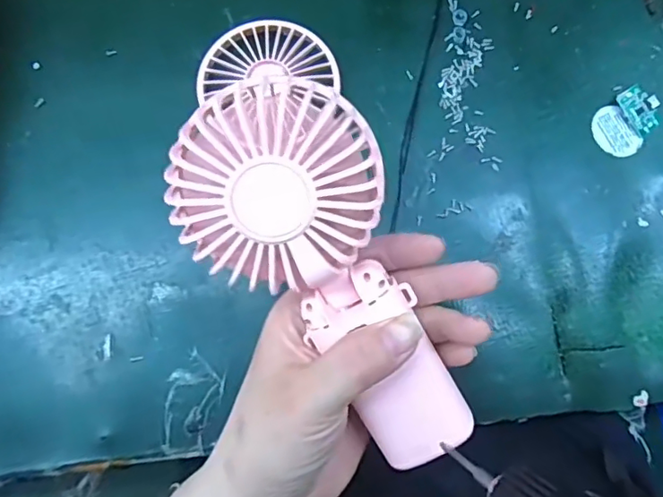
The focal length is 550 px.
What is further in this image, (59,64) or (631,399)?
(59,64)

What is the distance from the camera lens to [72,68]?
0.351 metres

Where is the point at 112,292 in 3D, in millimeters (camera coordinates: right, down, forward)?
(-126, 24, 333)

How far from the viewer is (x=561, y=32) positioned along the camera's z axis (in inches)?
13.52

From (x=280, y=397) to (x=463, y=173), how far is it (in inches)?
7.10

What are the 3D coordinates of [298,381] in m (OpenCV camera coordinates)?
(-0.013, 0.053, 0.235)

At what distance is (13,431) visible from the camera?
0.327 meters

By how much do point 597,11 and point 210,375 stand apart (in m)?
0.339

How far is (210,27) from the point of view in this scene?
354 mm

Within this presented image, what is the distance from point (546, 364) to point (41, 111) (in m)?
0.344

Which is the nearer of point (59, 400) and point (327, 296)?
point (327, 296)

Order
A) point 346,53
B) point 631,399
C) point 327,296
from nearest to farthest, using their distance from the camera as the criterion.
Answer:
point 327,296, point 631,399, point 346,53

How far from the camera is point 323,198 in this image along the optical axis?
0.210 m

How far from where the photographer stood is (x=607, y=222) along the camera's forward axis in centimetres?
32.5

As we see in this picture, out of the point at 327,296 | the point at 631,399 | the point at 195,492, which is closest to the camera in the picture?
the point at 327,296

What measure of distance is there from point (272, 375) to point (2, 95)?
258mm

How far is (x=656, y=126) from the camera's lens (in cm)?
33.3

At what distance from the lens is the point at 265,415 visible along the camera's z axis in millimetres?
242

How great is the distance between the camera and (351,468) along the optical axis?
0.273m

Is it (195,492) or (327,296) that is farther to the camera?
(195,492)

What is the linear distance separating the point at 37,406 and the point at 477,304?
0.834 feet

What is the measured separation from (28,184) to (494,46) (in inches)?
12.10

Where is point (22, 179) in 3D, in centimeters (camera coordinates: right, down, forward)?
(-18.7, -4.4, 34.4)
